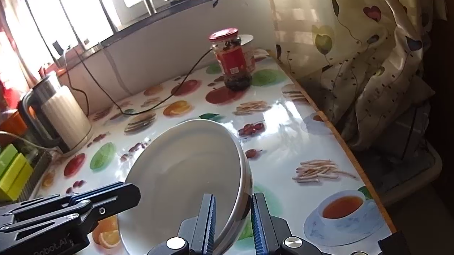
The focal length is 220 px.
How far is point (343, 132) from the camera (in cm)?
52.5
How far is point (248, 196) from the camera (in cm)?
11.5
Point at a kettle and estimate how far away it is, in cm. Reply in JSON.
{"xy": [57, 113], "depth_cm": 47.7}
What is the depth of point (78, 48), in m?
0.589
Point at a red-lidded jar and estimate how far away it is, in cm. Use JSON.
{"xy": [232, 59], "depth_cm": 45.6}
